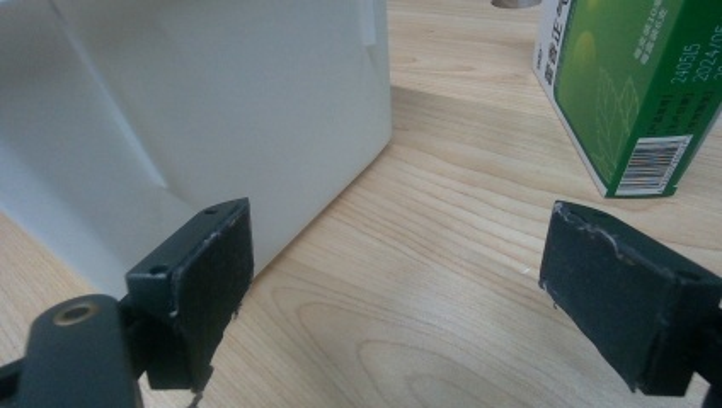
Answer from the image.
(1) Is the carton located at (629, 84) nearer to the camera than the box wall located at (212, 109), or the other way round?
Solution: The box wall
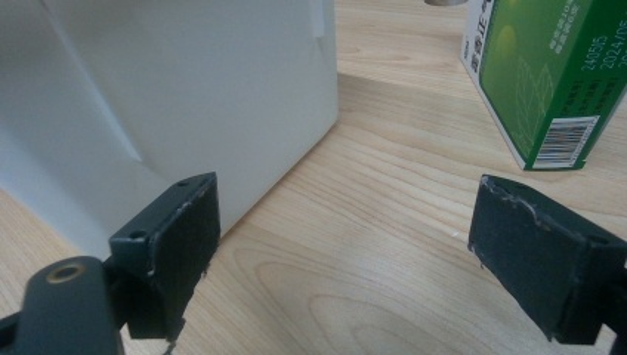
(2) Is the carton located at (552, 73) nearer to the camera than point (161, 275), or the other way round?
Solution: Point (161, 275)
